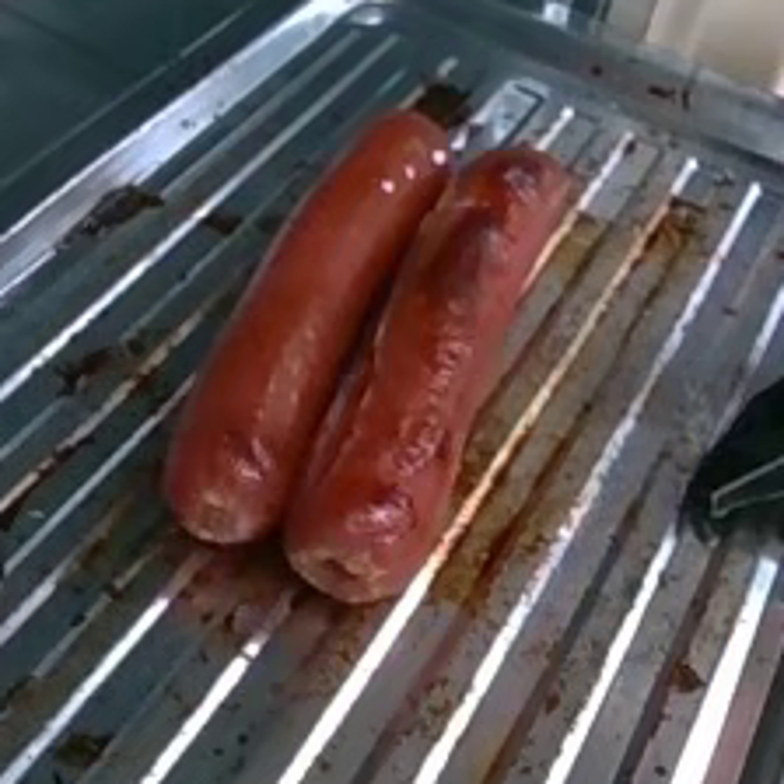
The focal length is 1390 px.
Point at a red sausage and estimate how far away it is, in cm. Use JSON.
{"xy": [372, 502], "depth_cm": 18.2}
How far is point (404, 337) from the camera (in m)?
0.20
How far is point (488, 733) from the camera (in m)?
0.18
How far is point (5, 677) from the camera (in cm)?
17.6
